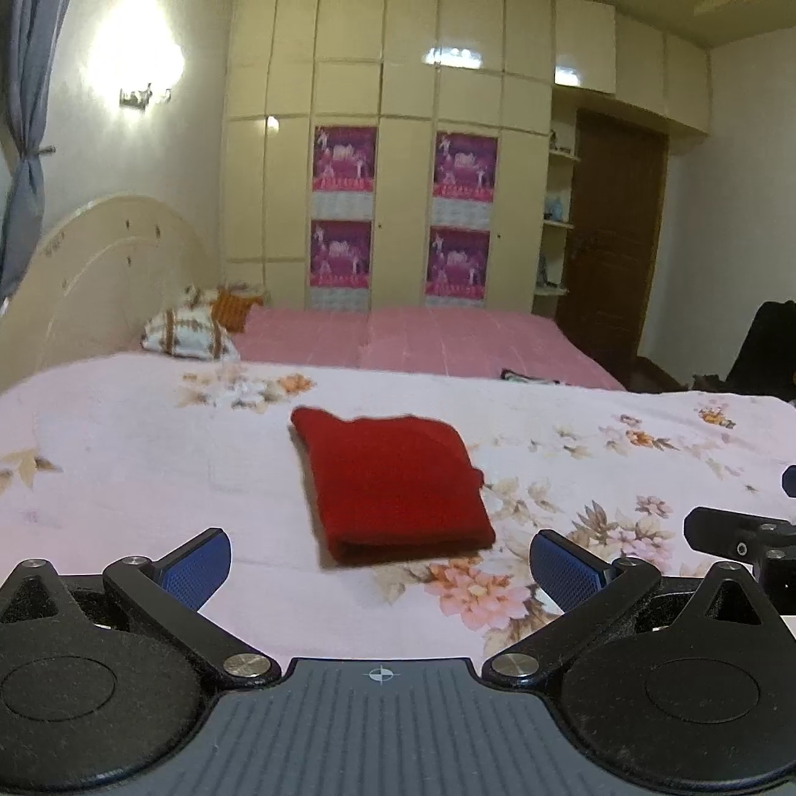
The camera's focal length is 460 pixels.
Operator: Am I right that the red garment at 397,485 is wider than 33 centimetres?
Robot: no
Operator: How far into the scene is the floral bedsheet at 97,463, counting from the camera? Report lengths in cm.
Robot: 54.3
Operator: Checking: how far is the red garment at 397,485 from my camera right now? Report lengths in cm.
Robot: 48.3
